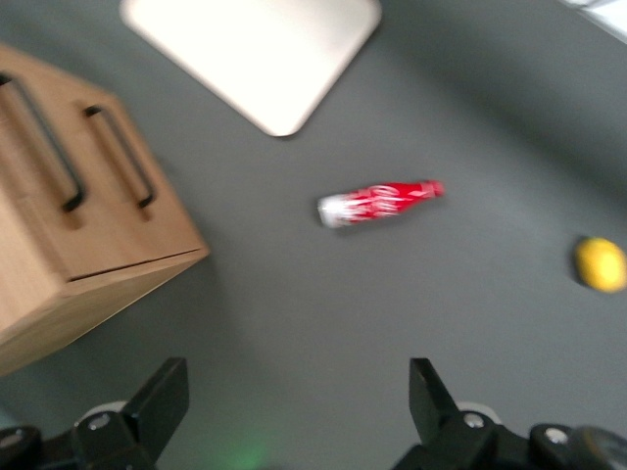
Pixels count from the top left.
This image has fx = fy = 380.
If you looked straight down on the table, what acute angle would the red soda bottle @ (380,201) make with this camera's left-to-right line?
13°.
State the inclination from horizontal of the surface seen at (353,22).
0°.
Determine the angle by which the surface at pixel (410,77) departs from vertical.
90°.
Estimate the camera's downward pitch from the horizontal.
81°.
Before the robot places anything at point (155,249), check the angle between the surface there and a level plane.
89°.
